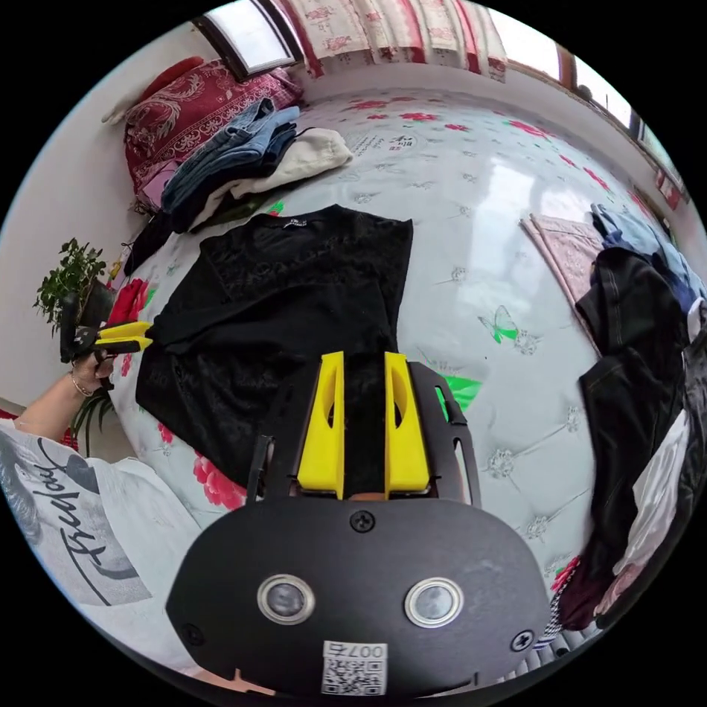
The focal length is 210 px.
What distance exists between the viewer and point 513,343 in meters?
0.213

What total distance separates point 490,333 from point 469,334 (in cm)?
2.8

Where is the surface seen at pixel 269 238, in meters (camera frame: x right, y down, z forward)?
(-0.164, -0.224, 0.354)

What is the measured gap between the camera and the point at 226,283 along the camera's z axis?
0.344 metres

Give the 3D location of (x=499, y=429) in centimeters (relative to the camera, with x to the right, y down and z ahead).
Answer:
(16.4, 8.3, 19.1)

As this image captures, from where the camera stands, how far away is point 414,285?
0.262m

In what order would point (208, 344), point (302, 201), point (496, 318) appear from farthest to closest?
point (302, 201) → point (208, 344) → point (496, 318)

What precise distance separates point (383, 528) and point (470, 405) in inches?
8.09

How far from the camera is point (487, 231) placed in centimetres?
26.4

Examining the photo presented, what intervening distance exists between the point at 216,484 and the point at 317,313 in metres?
0.303

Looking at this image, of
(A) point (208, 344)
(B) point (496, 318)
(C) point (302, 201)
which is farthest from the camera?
(C) point (302, 201)

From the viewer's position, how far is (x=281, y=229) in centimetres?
35.3

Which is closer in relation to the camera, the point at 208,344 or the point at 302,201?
the point at 208,344

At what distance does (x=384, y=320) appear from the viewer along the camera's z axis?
0.793 ft

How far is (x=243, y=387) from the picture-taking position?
10.51 inches

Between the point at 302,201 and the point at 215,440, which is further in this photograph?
the point at 302,201

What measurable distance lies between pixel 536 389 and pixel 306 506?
0.900 ft

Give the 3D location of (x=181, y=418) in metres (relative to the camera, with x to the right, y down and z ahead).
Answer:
(-0.307, 0.113, 0.286)

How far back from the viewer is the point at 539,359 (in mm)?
199

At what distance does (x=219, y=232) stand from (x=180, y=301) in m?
0.214

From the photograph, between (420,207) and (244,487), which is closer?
(244,487)

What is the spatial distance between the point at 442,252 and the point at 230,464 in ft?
1.406

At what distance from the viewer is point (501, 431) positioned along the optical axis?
190mm
